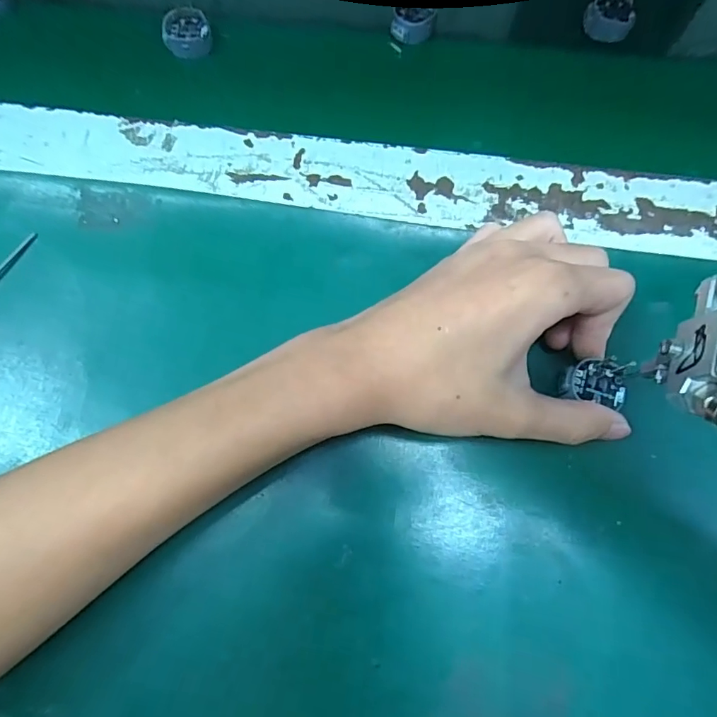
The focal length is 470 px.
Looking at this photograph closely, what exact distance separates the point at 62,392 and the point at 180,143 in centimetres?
15.3

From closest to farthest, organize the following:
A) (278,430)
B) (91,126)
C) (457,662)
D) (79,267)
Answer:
(278,430)
(457,662)
(79,267)
(91,126)

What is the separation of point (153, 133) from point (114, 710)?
293 millimetres

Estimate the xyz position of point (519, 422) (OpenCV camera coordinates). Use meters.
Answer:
(0.066, 0.026, 0.195)

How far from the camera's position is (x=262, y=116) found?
0.51 m

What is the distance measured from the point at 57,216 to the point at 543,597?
1.008ft

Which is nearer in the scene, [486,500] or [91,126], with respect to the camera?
[486,500]

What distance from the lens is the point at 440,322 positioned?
184mm

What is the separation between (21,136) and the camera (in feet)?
0.88

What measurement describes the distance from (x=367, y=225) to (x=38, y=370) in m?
0.18

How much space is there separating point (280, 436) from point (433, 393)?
62mm

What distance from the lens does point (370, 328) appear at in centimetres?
19.2

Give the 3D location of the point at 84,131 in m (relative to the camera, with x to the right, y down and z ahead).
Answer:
(-0.160, -0.132, 0.267)

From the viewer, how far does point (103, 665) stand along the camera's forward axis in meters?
0.20

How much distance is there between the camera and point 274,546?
20.8cm

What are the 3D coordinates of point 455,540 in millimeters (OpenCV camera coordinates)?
(45, 85, 218)

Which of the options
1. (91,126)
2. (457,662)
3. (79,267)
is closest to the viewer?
(457,662)

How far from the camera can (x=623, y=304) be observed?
0.20 metres

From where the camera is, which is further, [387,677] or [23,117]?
[23,117]

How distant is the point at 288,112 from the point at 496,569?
1.619 feet

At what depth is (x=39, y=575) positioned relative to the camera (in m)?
0.16

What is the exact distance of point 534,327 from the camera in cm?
18.5

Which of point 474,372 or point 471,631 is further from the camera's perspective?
point 471,631
